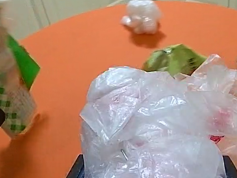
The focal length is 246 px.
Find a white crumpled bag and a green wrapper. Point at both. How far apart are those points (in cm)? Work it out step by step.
White crumpled bag: pixel (141, 15), depth ≈ 30.1 cm
Green wrapper: pixel (174, 59), depth ≈ 22.5 cm
Difference across the image ≈ 7.8 cm
Depth difference = 30.1 - 22.5 = 7.6 cm
Straight-line distance = sqrt(difference across the image^2 + depth difference^2) = sqrt(7.8^2 + 7.6^2) = 10.9 cm
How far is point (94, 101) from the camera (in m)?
0.117
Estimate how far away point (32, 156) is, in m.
0.195
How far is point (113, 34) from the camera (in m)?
0.327
